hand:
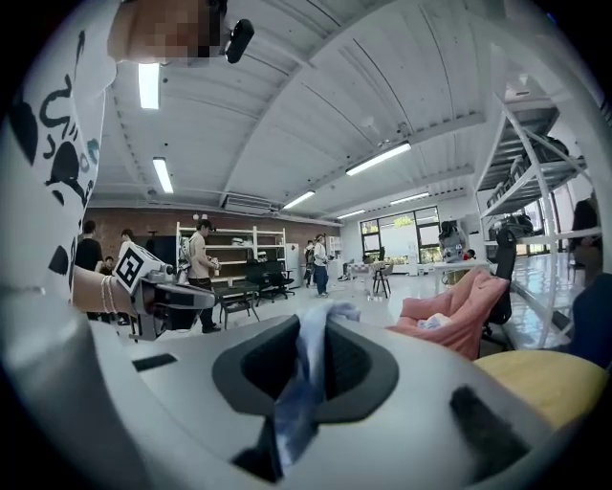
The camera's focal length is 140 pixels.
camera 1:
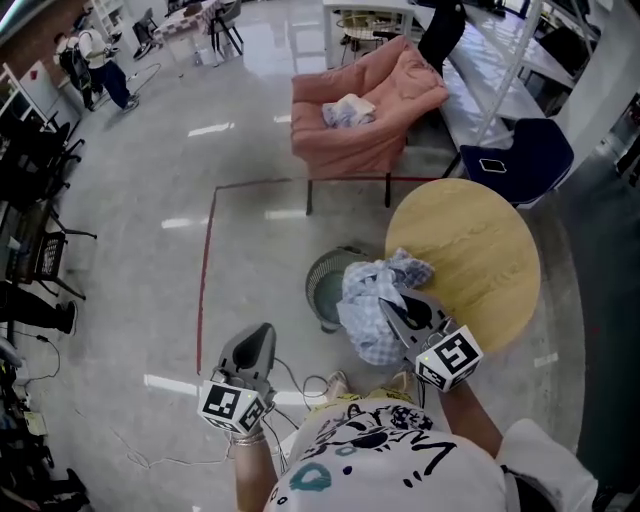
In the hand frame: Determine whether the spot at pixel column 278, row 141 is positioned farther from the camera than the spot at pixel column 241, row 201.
no
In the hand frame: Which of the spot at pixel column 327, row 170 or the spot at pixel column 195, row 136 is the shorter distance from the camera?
the spot at pixel column 195, row 136
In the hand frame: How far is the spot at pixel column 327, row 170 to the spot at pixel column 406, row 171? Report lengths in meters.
2.01 metres
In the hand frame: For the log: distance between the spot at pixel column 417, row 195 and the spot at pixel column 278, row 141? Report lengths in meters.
3.96 metres
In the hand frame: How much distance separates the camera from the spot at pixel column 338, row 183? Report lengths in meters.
3.63 metres
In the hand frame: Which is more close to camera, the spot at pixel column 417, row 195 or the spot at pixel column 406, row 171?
the spot at pixel column 406, row 171
